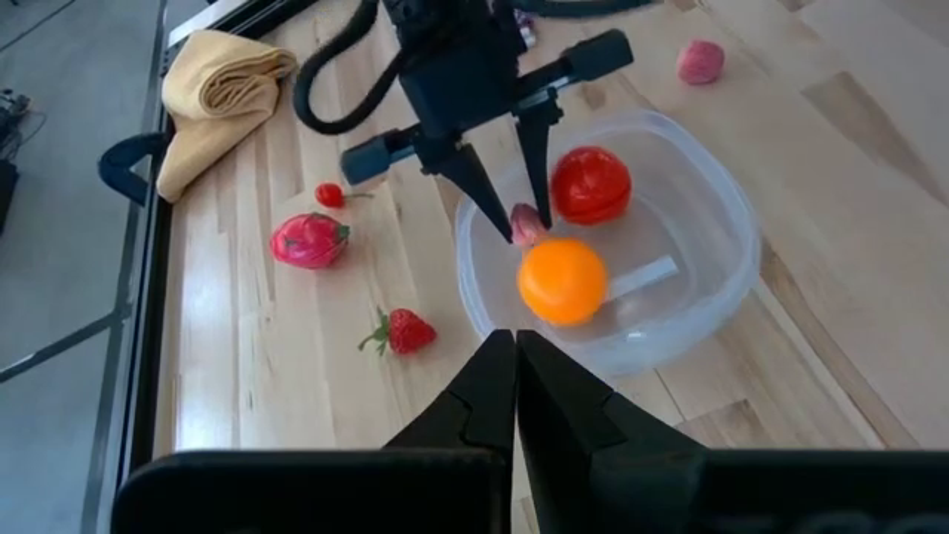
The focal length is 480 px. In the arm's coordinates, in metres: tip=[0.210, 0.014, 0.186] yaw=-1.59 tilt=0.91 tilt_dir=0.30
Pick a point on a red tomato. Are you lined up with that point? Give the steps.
Red tomato: at (590, 184)
Where the gripper would land if it went straight down: (631, 458)
Error right in the image ≈ 0.004 m
Error up in the image ≈ 0.156 m
Image right, in the arm's axes = (cos(yaw), sin(yaw)) = (cos(-1.59), sin(-1.59)) = (-0.019, -1.000)
Image up, in the arm's axes = (-sin(yaw), cos(yaw)) = (1.000, -0.019)
Move = error right * image right + error up * image up = 0.004 * (-0.019, -1.000) + 0.156 * (1.000, -0.019) = (0.156, -0.007) m
Goal = tip + move = (0.210, 0.014) + (0.156, -0.007) = (0.366, 0.007) m
Length of the move = sqrt(0.156^2 + (-0.007)^2) = 0.156 m
Lined up (within 0.02 m)? 0.156 >= 0.02, so no
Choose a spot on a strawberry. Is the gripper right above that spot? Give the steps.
Strawberry: at (404, 331)
Where the gripper would land if it went straight down: (631, 458)
Error right in the image ≈ -0.141 m
Error up in the image ≈ 0.090 m
Image right, in the arm's axes = (cos(yaw), sin(yaw)) = (cos(-1.59), sin(-1.59)) = (-0.019, -1.000)
Image up, in the arm's axes = (-sin(yaw), cos(yaw)) = (1.000, -0.019)
Move = error right * image right + error up * image up = -0.141 * (-0.019, -1.000) + 0.090 * (1.000, -0.019) = (0.093, 0.139) m
Goal = tip + move = (0.210, 0.014) + (0.093, 0.139) = (0.303, 0.153) m
Length of the move = sqrt(0.093^2 + 0.139^2) = 0.167 m
Lined up (within 0.02 m)? 0.167 >= 0.02, so no
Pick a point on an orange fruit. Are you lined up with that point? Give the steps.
Orange fruit: at (561, 275)
Where the gripper would land if it went straight down: (631, 458)
Error right in the image ≈ -0.021 m
Error up in the image ≈ 0.099 m
Image right, in the arm's axes = (cos(yaw), sin(yaw)) = (cos(-1.59), sin(-1.59)) = (-0.019, -1.000)
Image up, in the arm's axes = (-sin(yaw), cos(yaw)) = (1.000, -0.019)
Move = error right * image right + error up * image up = -0.021 * (-0.019, -1.000) + 0.099 * (1.000, -0.019) = (0.099, 0.019) m
Goal = tip + move = (0.210, 0.014) + (0.099, 0.019) = (0.309, 0.033) m
Length of the move = sqrt(0.099^2 + 0.019^2) = 0.101 m
Lined up (within 0.02 m)? 0.101 >= 0.02, so no
